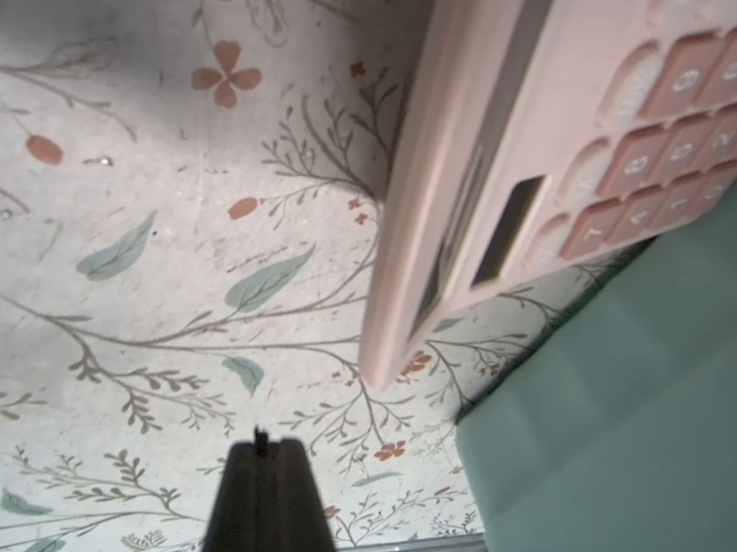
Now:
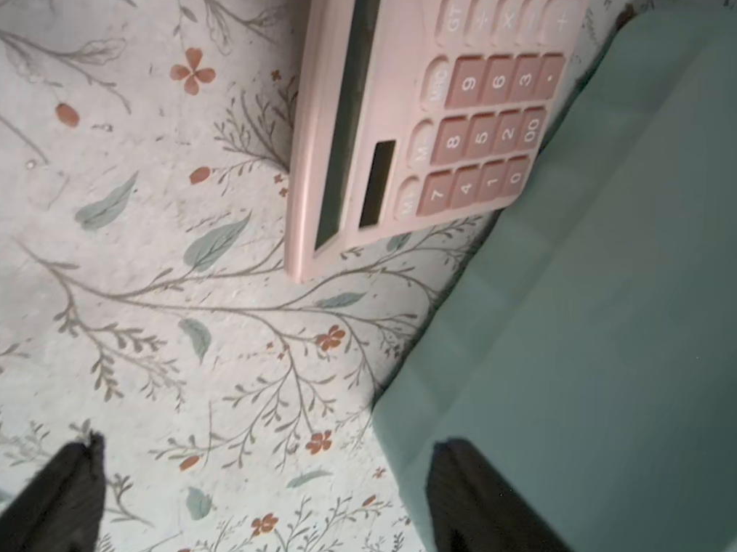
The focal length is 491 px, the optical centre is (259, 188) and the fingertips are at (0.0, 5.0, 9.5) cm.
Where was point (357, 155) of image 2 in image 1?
[485, 201]
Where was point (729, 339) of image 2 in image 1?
out of view
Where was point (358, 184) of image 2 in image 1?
[480, 236]
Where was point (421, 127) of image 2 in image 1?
[590, 152]
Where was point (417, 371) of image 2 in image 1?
[520, 401]
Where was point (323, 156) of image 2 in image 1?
[443, 212]
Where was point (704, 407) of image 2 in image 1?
out of view
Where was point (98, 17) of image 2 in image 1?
[68, 8]
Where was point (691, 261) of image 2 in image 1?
out of view
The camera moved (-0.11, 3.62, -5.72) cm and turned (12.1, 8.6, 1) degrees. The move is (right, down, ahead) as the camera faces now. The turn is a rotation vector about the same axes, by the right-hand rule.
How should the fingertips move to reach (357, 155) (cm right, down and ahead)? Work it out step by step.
In image 1: (485, 201)
Lens distortion: small
With the camera's turn undone = (485, 201) rotated by (-12.1, -8.6, -1) degrees = (406, 300)
Shift in y = 300 - 155 = 145 px
Pixels from centre = 300 - 188 = 112 px
Depth = (focal length * move down - pixels from centre * move ahead) / shift = (491 * 3.62 - 112 * (-5.72)) / 145 = (1777.42 - (-640.64)) / 145 = 2418.06 / 145 = 16.7 cm
Right of the camera = (x - centre x) * depth / focal length = (357 - 259) * 16.7 / 491 = 3.3 cm
Down from the camera = (y - centre y) * depth / focal length = (155 - 188) * 16.7 / 491 = -1.1 cm
Offset = (right, down, depth) - fingertips = (3.3, -1.1, 16.7) - (0.0, 5.0, 9.5) = (3.3, -6.1, 7.2) cm
Between the fingers? no
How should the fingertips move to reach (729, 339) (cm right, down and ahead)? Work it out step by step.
In image 1: out of view, so can't triangulate
Depth by eye ≈ 15.5 cm
Right of the camera ≈ 14.9 cm
Down from the camera ≈ 4.5 cm
Offset = (right, down, depth) - fingertips = (14.9, 4.5, 15.5) - (0.0, 5.0, 9.5) = (14.9, -0.5, 6.0) cm
Between the fingers? no
